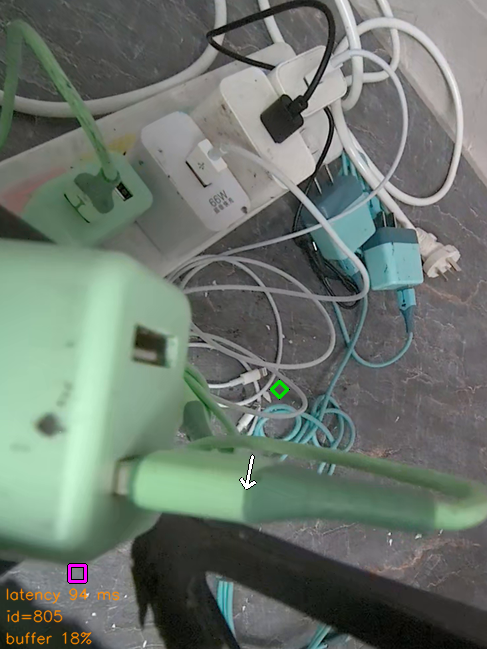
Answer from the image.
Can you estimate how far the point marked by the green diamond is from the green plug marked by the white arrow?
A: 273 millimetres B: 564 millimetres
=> A
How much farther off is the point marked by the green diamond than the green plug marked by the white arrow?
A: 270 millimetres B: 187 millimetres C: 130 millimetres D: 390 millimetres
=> A
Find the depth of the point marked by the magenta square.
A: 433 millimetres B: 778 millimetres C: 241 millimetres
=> C
